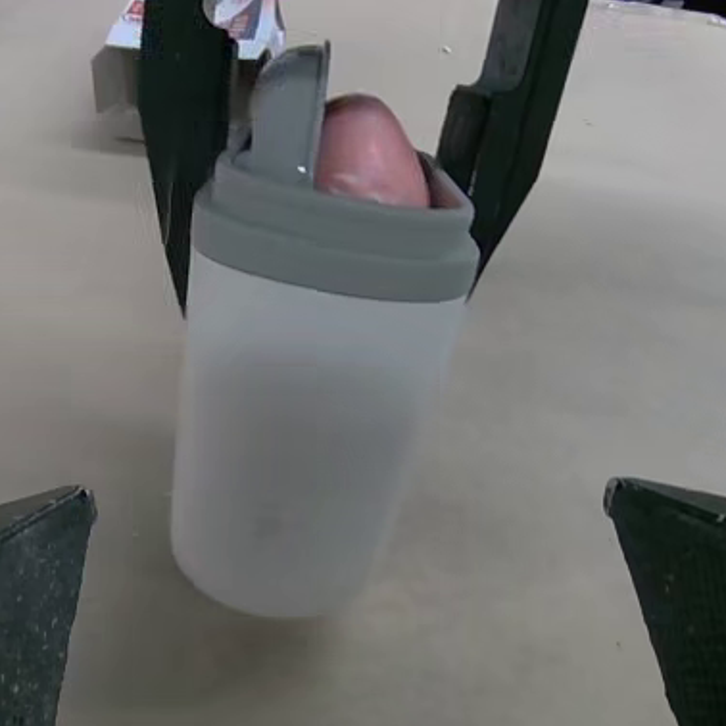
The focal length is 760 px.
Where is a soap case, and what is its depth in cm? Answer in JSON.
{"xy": [308, 381], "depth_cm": 11.7}
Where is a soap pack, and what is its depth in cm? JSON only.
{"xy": [116, 73], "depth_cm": 28.1}
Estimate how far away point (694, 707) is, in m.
0.08
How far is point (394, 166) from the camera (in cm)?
12.0
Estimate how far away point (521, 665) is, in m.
0.16
